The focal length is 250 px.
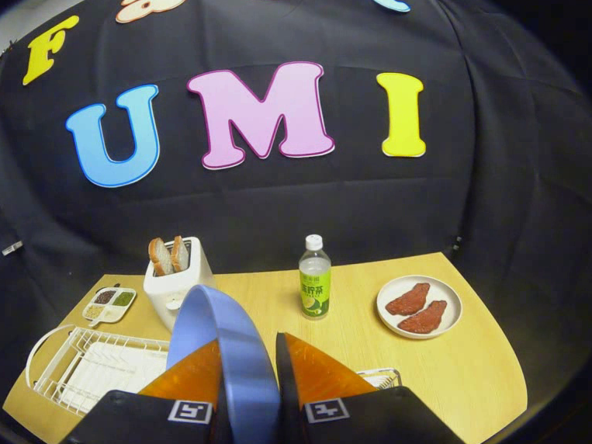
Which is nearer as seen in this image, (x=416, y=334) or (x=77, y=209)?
(x=416, y=334)

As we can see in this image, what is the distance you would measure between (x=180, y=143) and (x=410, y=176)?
0.656 metres

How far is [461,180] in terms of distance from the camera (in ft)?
2.485

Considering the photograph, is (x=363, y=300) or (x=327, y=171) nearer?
(x=363, y=300)

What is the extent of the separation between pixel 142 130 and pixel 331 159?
499 millimetres

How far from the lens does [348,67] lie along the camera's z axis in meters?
0.549

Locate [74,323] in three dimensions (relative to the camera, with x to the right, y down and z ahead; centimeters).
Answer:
(-58.6, 31.2, 43.2)

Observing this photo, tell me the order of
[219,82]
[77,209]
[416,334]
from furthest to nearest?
[77,209] → [219,82] → [416,334]

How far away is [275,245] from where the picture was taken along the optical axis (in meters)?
0.727

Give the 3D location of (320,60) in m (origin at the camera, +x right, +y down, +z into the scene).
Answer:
(0.081, -0.477, 0.531)

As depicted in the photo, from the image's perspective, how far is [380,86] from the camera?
1.914ft

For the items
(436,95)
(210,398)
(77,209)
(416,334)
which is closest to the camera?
(210,398)

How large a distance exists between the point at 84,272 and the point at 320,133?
0.946 m

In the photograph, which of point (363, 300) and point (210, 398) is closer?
point (210, 398)

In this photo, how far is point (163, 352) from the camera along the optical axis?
390mm

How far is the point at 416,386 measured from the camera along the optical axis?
0.314 m

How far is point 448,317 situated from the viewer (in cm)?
44.9

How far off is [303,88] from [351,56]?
0.193 metres

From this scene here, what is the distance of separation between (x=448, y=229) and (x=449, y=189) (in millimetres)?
179

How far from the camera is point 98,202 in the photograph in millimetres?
574

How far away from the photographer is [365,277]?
63.9 centimetres

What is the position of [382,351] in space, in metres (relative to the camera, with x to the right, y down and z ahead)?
(0.175, 0.277, 0.408)

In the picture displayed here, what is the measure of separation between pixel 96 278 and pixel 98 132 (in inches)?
23.38
